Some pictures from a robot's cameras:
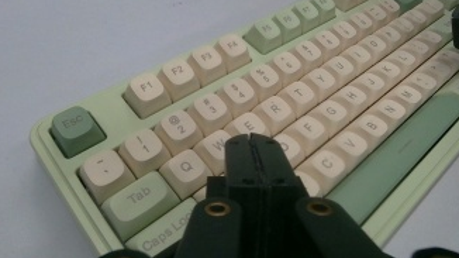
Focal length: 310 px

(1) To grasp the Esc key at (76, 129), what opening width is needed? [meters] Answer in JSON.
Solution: {"estimate_m": 0.020}
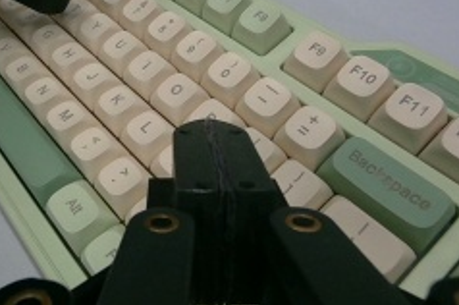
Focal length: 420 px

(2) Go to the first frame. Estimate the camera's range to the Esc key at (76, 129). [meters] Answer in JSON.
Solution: {"estimate_m": 0.133}
